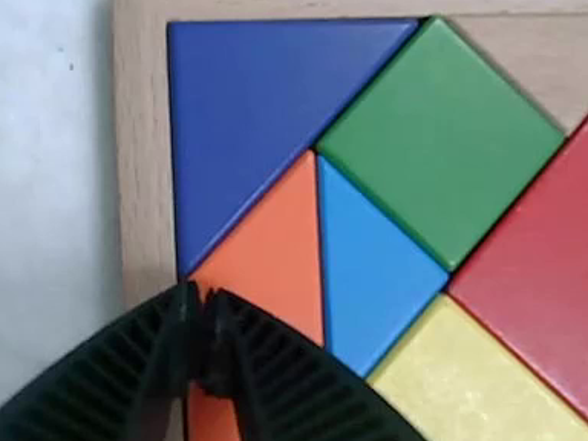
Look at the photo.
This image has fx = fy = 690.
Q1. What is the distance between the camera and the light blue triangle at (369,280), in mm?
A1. about 128 mm

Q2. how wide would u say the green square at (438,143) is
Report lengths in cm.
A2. about 3.5 cm

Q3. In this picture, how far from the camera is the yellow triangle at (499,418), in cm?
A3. about 13.1 cm

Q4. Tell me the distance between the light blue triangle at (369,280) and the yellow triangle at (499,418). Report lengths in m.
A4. about 0.036 m

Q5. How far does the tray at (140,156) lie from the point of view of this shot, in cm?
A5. about 12.7 cm

